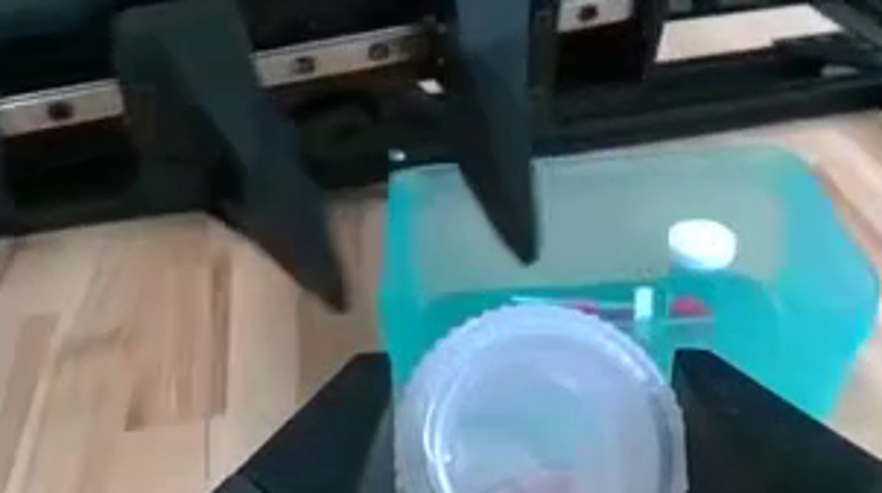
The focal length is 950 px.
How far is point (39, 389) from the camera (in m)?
0.416
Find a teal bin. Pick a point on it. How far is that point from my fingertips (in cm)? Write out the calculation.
Where the fingertips would meet: at (546, 394), depth ≈ 10.9 cm
Teal bin: at (775, 307), depth ≈ 34.7 cm
Forward = object depth − fingertip depth = 34.7 − 10.9 = 23.8 cm
Right of the fingertips ≈ 10.7 cm
Down from the fingertips ≈ 0.9 cm
Straight-line distance = √(forward² + right² + down²) = √(23.8² + 10.7² + 0.9²) = 26.1 cm
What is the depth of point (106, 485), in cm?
36.5
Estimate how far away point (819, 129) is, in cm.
56.6
